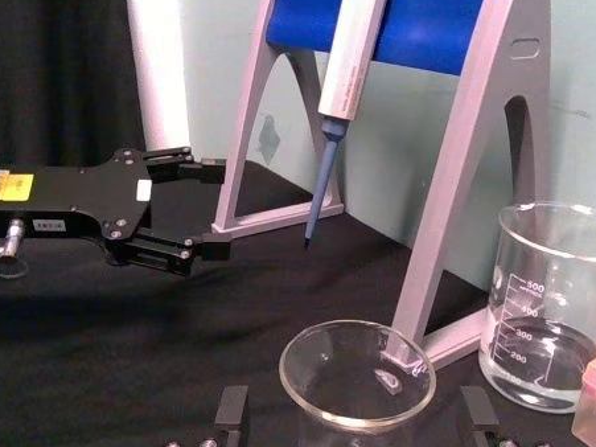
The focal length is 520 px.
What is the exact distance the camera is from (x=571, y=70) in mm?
366

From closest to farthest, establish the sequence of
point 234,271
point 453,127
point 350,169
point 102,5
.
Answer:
point 453,127
point 234,271
point 350,169
point 102,5

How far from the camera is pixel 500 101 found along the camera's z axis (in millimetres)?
309

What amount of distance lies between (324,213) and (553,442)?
14.85 inches

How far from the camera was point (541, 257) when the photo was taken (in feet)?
0.973

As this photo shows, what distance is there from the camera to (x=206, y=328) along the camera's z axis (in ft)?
1.372

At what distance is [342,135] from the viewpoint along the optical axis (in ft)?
1.294

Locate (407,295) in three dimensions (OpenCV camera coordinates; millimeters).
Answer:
(74, 49, 346)

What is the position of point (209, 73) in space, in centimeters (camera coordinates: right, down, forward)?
(-15.7, -26.8, 94.6)

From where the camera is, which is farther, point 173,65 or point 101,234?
point 173,65

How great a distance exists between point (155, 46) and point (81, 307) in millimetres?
711

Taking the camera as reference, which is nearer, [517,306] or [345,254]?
[517,306]

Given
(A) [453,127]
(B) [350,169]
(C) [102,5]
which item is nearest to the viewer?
(A) [453,127]

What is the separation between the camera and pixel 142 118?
3.475ft

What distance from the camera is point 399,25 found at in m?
0.366

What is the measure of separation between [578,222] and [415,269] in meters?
0.122

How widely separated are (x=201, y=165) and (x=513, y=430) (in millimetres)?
277

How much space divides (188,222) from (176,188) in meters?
0.123

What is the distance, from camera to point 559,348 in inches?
12.28

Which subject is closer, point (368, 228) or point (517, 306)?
point (517, 306)

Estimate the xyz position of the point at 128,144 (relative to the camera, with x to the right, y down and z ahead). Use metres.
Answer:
(-0.329, -0.153, 1.040)

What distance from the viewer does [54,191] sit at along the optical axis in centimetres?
33.5

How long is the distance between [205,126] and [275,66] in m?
0.312
